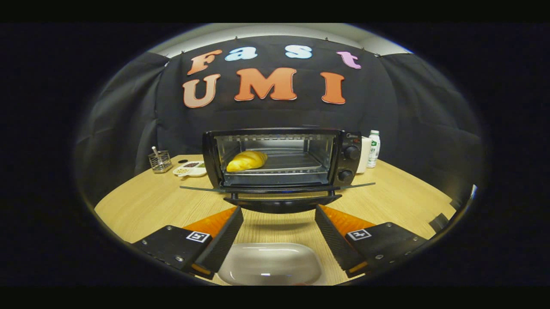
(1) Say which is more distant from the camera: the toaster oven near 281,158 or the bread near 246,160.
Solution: The toaster oven.
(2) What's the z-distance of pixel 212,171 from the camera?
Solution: Approx. 308 mm.
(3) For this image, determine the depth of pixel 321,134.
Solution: Approx. 287 mm.
